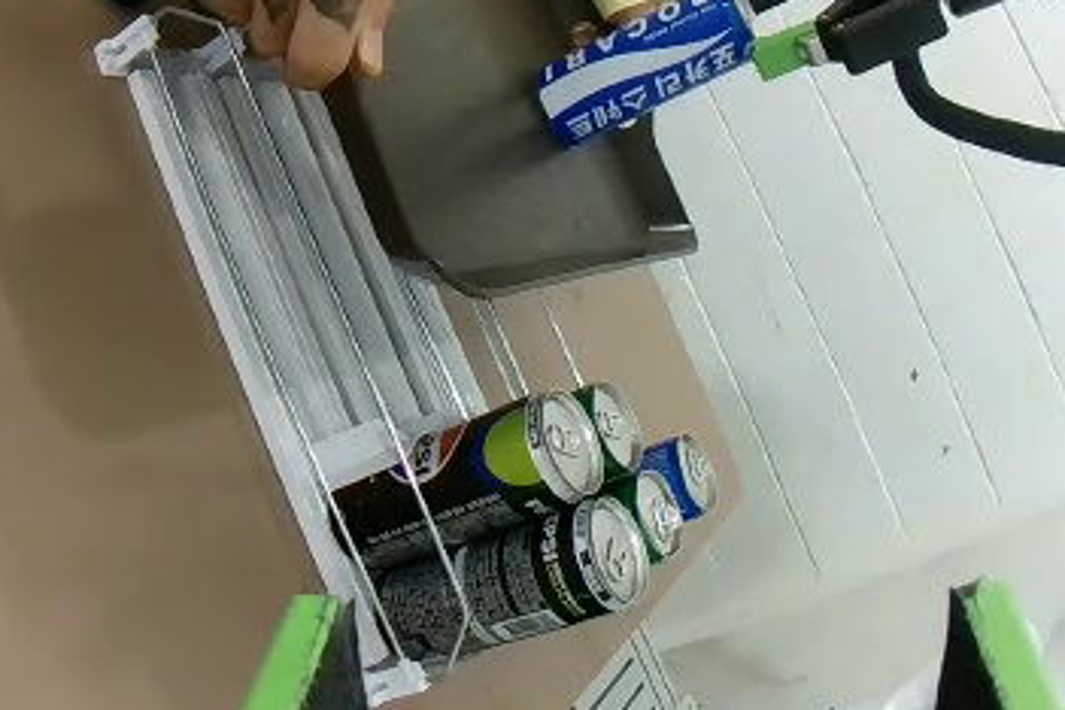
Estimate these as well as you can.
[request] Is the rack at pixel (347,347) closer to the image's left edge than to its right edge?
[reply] yes
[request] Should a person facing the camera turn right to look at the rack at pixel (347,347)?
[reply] yes
